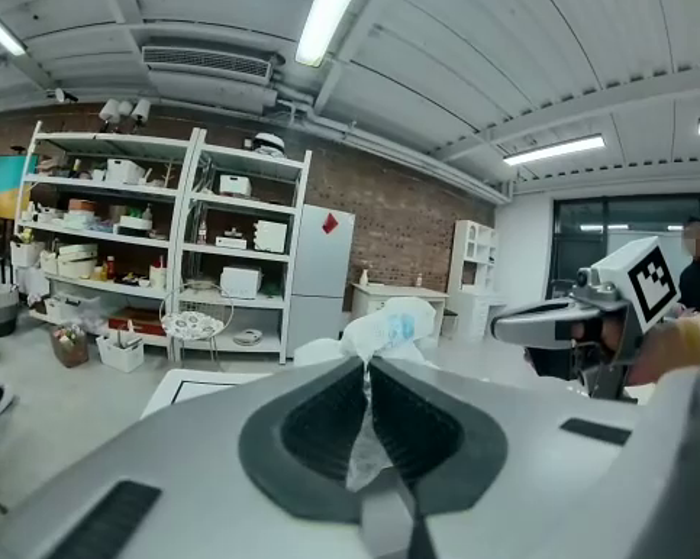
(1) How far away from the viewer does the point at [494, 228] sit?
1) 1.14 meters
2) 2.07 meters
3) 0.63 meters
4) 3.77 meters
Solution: 4)
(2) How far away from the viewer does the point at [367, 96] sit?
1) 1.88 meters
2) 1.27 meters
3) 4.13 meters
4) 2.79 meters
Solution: 1)
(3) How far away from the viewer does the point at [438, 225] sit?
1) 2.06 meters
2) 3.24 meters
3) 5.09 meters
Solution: 2)
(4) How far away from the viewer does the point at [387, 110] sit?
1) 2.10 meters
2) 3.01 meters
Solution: 1)
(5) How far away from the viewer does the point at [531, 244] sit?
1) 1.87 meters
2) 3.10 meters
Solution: 2)
